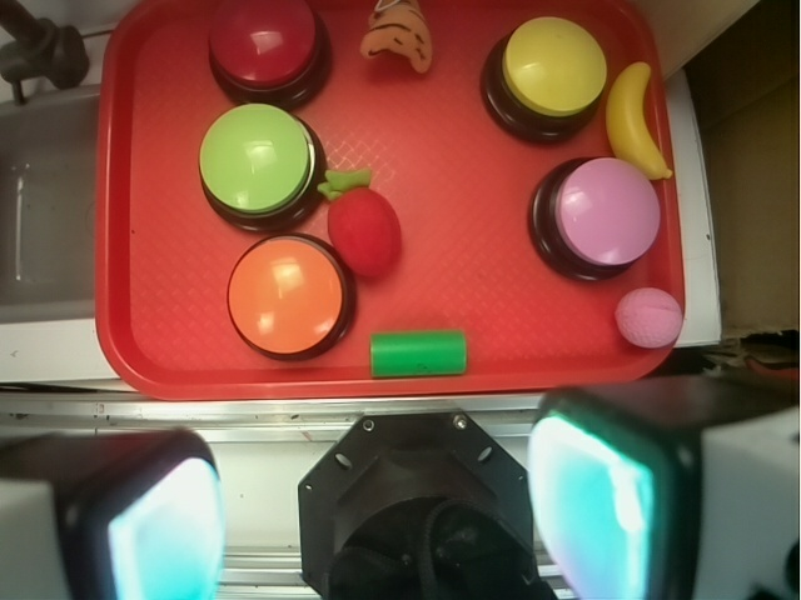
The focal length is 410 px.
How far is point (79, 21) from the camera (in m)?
0.302
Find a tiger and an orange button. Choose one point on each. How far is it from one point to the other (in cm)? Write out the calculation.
Tiger: at (398, 35), depth ~ 26.2 cm
Orange button: at (287, 295), depth ~ 26.3 cm
Offset in the image plane ~ 18.5 cm
Depth offset = 26.3 - 26.2 = 0.1 cm
Straight-line distance = sqrt(offset in the image plane**2 + depth offset**2) = sqrt(18.5**2 + 0.1**2) = 18.5 cm
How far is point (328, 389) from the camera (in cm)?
28.1
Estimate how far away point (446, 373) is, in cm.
27.7
